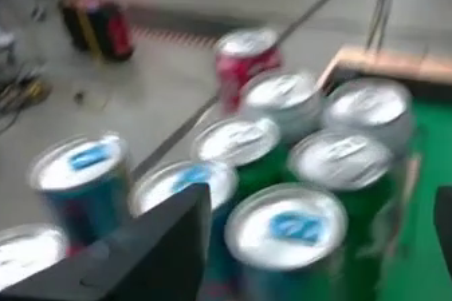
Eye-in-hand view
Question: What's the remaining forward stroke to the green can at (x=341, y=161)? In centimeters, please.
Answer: Approximately 13 centimeters.

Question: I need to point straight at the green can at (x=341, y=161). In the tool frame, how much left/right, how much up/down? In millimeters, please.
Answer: To center the green can at (x=341, y=161) on the tool axis, the gripper moves 21 millimeters right and 46 millimeters down.

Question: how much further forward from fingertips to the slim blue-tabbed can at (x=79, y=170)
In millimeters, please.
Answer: About 120 millimeters, forward only.

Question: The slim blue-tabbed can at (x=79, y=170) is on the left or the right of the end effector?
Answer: Confirmed: left.

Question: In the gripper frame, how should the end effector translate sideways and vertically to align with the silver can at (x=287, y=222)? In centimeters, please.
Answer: The sideways and vertical offset from the gripper's axis to the silver can at (x=287, y=222) is 1 centimeter left and 5 centimeters down.

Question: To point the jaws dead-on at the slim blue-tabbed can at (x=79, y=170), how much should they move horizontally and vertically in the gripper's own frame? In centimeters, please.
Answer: It's 12 centimeters left and 5 centimeters down in the gripper's frame.

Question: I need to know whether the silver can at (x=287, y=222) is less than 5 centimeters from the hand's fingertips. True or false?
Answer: false

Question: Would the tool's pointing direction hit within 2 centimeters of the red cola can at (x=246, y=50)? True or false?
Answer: false

